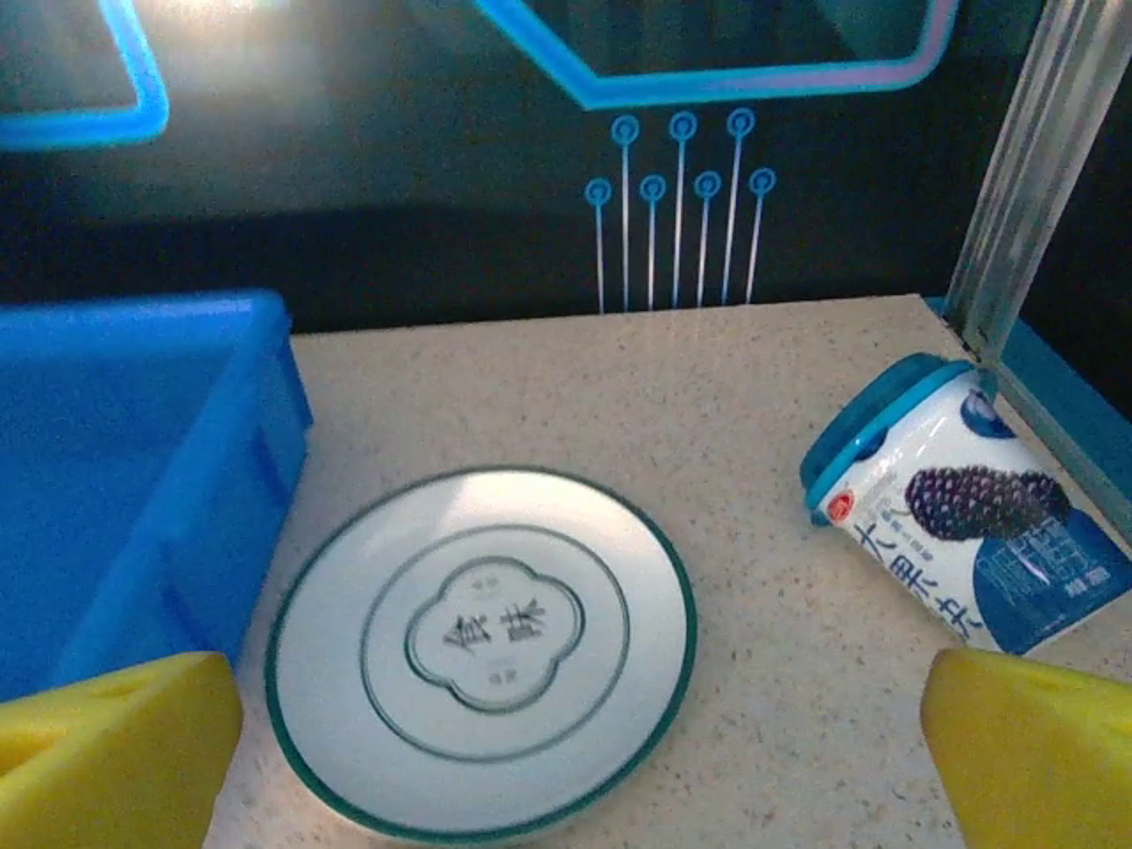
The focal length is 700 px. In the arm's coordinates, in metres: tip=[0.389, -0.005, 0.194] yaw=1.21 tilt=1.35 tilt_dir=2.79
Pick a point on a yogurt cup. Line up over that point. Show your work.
Yogurt cup: pixel (964, 522)
Going straight down, the gripper lands: below the image
Error right in the image ≈ 0.146 m
Error up in the image ≈ 0.137 m
Image right, in the arm's axes = (cos(yaw), sin(yaw)) = (cos(1.21), sin(1.21)) = (0.353, 0.936)
Image up, in the arm's axes = (-sin(yaw), cos(yaw)) = (-0.936, 0.353)
Move = error right × image right + error up × image up = 0.146 × (0.353, 0.936) + 0.137 × (-0.936, 0.353) = (-0.077, 0.185) m
Target = tip + move = (0.389, -0.005) + (-0.077, 0.185) = (0.312, 0.180) m
Length of the move = √((-0.077)² + 0.185²) = 0.200 m
Lined up to begin with (within 0.02 m)? 0.200 ≥ 0.02, so no
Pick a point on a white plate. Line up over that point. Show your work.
White plate: pixel (481, 646)
Going straight down, the gripper lands: below the image
Error right in the image ≈ -0.050 m
Error up in the image ≈ 0.124 m
Image right, in the arm's axes = (cos(yaw), sin(yaw)) = (cos(1.21), sin(1.21)) = (0.353, 0.936)
Image up, in the arm's axes = (-sin(yaw), cos(yaw)) = (-0.936, 0.353)
Move = error right × image right + error up × image up = -0.050 × (0.353, 0.936) + 0.124 × (-0.936, 0.353) = (-0.134, -0.003) m
Target = tip + move = (0.389, -0.005) + (-0.134, -0.003) = (0.255, -0.008) m
Length of the move = √((-0.134)² + (-0.003)²) = 0.134 m
Lined up to begin with (within 0.02 m)? 0.134 ≥ 0.02, so no
